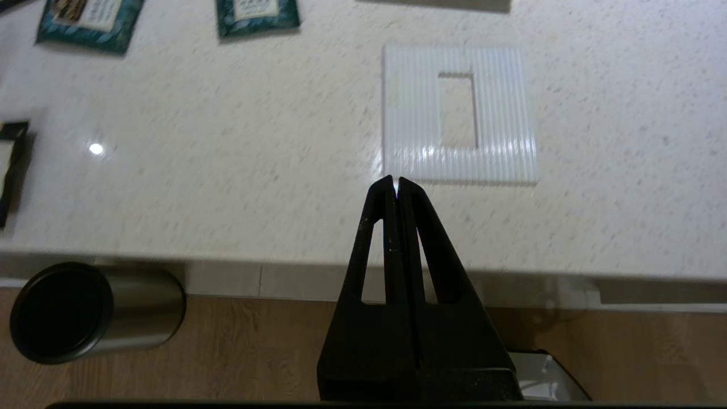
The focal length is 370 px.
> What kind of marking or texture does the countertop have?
The countertop has a fine speckled pattern.
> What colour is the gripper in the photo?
The gripper is black.
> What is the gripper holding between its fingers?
Nothing, its fingers are closed
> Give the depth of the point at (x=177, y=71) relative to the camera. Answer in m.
About 0.306 m
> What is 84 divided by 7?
84 divided by 7 is 12.
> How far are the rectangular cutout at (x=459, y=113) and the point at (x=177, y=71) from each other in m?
About 0.237 m
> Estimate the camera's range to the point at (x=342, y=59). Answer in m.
About 0.321 m
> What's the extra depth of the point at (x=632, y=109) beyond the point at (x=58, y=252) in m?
About 0.049 m
